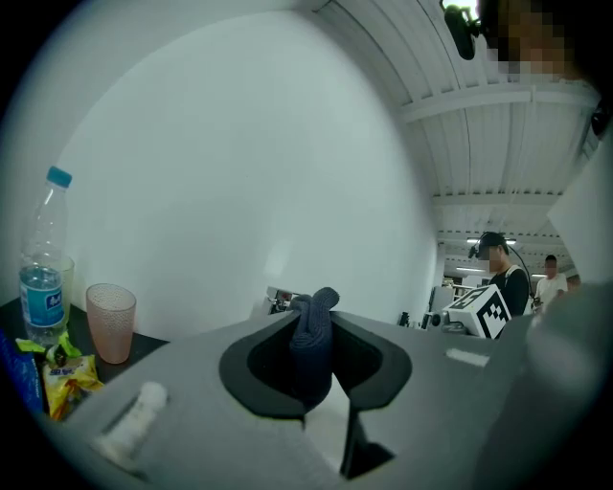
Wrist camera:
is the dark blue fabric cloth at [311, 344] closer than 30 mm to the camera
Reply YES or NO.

NO

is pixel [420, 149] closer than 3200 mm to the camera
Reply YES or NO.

YES

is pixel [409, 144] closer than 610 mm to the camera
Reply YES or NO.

NO

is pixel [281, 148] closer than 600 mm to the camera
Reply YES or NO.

YES

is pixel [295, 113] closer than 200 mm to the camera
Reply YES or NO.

NO

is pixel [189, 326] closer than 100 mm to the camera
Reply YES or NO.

NO

